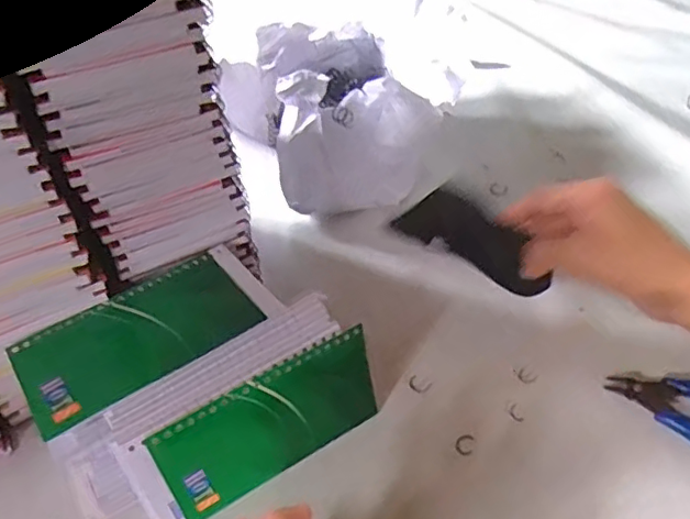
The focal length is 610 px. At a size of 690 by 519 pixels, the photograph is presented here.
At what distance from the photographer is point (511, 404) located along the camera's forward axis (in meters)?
0.392

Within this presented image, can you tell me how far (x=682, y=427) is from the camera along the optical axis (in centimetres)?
36.4

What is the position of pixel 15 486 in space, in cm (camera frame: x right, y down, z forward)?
(-20.0, 13.8, 37.1)

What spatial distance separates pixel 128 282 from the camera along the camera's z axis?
1.293 ft

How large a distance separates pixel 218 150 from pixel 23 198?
108 mm

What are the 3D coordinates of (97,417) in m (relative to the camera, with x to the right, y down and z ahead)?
(-0.128, 0.081, 0.315)

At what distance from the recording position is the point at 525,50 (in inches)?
28.23

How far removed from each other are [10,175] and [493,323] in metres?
0.314

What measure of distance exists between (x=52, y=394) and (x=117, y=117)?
0.495ft

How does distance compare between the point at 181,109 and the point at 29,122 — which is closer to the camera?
the point at 29,122

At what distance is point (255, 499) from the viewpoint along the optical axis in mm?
360

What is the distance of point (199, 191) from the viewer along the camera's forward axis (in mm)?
378

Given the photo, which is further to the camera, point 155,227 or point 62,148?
point 155,227

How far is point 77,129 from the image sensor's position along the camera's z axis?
0.315 metres

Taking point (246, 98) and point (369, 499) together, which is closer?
point (369, 499)

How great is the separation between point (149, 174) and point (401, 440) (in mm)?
221

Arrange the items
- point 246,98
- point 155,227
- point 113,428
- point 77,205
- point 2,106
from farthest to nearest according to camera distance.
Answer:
point 246,98 > point 155,227 > point 77,205 > point 113,428 > point 2,106

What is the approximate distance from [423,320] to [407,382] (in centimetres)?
5.3

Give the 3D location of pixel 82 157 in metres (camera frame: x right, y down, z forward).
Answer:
(-0.140, -0.054, 0.325)

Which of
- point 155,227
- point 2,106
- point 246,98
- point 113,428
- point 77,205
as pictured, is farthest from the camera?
point 246,98

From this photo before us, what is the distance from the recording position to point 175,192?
371 millimetres

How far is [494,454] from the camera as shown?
1.213ft

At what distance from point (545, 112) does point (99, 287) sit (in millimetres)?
471
